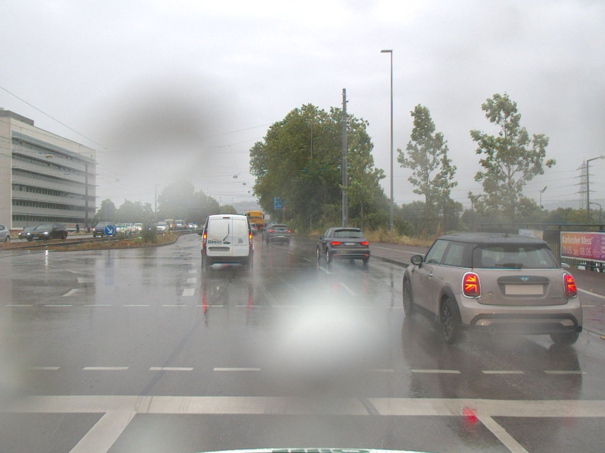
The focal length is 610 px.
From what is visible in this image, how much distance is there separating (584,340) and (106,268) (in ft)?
99.0

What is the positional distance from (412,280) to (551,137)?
18.3 metres

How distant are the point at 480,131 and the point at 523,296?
20.6 metres

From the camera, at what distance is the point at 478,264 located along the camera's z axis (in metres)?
7.61

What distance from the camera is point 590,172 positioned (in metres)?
28.4

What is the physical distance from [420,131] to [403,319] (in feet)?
91.7

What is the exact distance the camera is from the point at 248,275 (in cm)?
1823

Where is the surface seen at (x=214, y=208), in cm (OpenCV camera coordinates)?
(-283, -54, 1968)

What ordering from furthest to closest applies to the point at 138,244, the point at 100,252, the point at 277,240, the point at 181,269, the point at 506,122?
1. the point at 277,240
2. the point at 138,244
3. the point at 100,252
4. the point at 506,122
5. the point at 181,269

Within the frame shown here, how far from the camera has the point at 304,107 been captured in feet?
239

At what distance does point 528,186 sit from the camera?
26.4 meters

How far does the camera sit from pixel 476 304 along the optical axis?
7.45 meters

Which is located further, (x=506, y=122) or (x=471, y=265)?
(x=506, y=122)

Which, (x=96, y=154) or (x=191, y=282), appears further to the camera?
(x=96, y=154)

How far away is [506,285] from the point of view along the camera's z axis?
7.43 meters

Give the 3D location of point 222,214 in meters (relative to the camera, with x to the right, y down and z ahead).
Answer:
(-2.59, -0.35, 19.79)

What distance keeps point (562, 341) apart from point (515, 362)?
99cm

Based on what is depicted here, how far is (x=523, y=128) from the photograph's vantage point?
25472 millimetres

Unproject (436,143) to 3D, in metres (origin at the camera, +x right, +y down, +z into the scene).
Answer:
(7.83, -4.64, 36.00)

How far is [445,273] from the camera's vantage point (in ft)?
28.3

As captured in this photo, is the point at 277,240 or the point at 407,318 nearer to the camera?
the point at 407,318

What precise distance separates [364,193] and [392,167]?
10.1 metres

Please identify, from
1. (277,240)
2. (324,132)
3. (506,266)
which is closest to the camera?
(506,266)
